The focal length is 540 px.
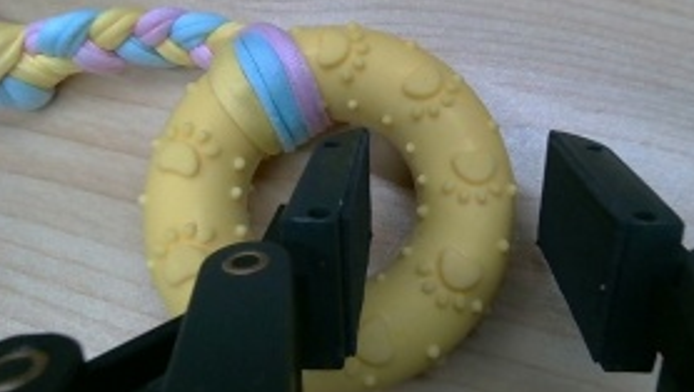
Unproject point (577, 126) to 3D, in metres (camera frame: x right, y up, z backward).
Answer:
(0.053, 0.016, -0.118)

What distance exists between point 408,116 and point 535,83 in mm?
39

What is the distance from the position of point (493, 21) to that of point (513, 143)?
0.103 ft

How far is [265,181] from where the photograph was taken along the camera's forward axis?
4.25 inches

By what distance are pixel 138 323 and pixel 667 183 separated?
118 millimetres

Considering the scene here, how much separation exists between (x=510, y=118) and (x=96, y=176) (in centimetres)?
9.4

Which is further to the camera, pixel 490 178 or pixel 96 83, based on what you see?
pixel 96 83

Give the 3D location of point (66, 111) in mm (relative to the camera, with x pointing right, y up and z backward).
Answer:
(-64, 20, -132)

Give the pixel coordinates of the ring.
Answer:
(448, 186)

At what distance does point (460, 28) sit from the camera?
12.6cm

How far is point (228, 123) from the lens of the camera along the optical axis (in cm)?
10.7

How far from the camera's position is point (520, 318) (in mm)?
111

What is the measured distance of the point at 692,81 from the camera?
0.118m

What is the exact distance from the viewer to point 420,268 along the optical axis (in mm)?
96

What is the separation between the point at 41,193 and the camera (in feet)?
0.420

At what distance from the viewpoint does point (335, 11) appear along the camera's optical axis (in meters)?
0.131

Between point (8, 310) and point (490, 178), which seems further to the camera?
point (8, 310)
